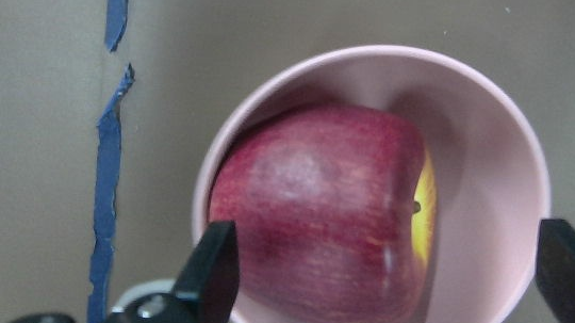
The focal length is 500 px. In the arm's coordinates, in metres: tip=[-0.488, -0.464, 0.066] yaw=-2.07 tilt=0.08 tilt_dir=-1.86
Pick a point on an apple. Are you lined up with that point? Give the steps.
Apple: at (325, 189)
Spot straight below the gripper: (384, 232)
Offset right in the image ≈ -0.019 m
Offset up in the image ≈ 0.014 m
Image right, in the arm's axes = (cos(yaw), sin(yaw)) = (cos(-2.07), sin(-2.07)) = (-0.479, -0.878)
Image up, in the arm's axes = (-sin(yaw), cos(yaw)) = (0.878, -0.479)
Move = offset right × image right + offset up × image up = -0.019 × (-0.479, -0.878) + 0.014 × (0.878, -0.479) = (0.021, 0.010) m
Goal = tip + move = (-0.488, -0.464) + (0.021, 0.010) = (-0.467, -0.454) m
Length of the move = √(0.021² + 0.010²) = 0.023 m
Lined up (within 0.02 m)? 0.023 ≥ 0.02, so no
